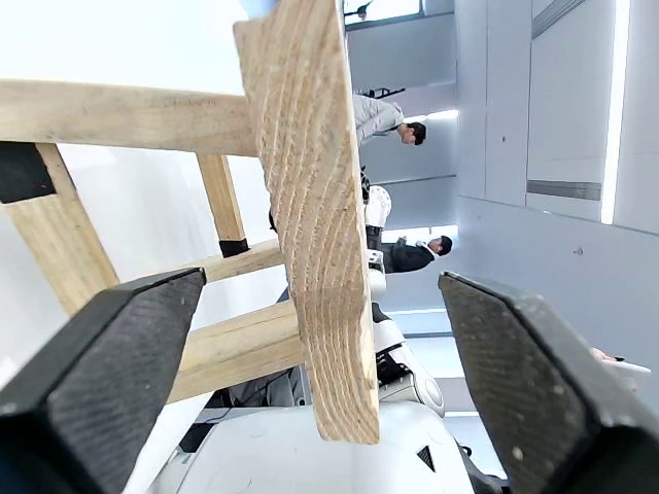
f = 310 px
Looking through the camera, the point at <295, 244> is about 88 mm away.
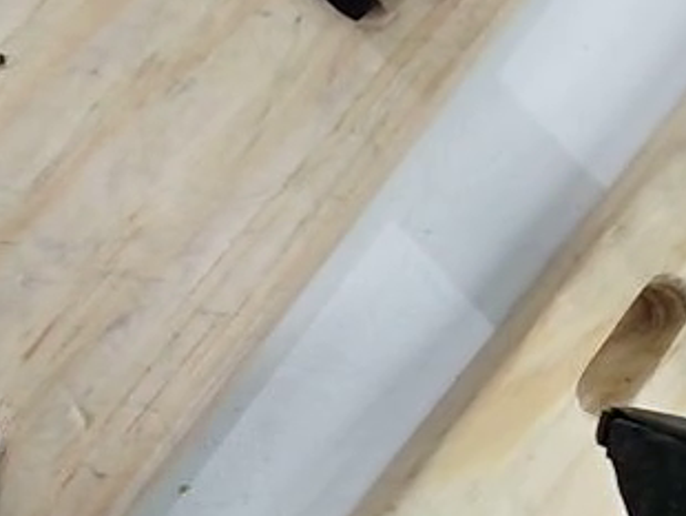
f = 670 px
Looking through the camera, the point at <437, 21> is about 143 mm away.
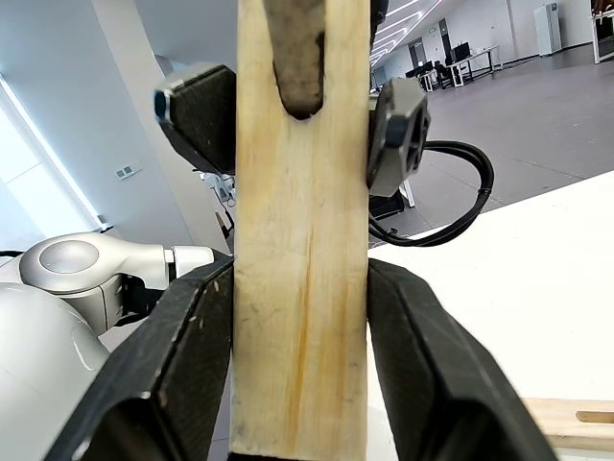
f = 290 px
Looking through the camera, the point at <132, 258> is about 268 mm away.
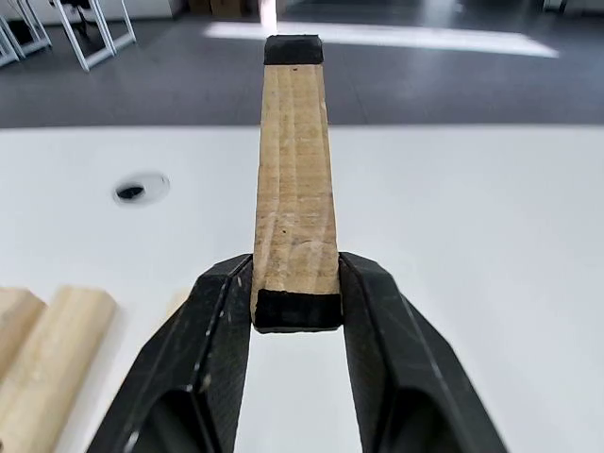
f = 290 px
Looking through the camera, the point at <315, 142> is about 121 mm away.
